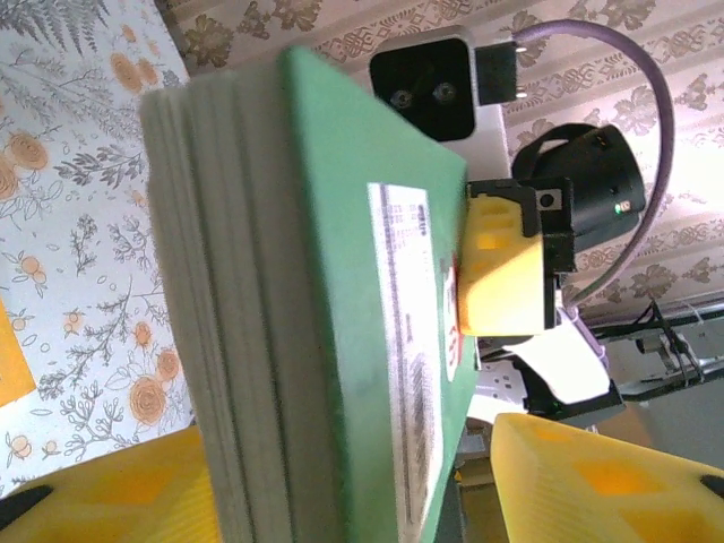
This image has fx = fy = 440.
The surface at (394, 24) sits 0.584 meters from the camera.
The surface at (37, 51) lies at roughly 0.352 meters from the camera.
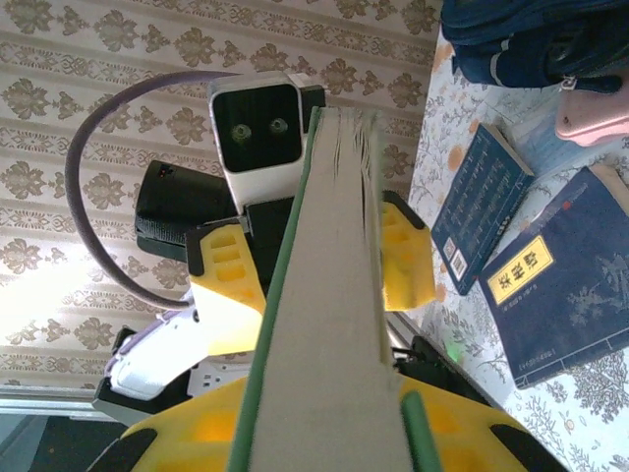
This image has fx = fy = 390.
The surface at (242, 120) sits 0.181 meters from the camera.
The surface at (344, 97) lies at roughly 0.749 meters from the camera.
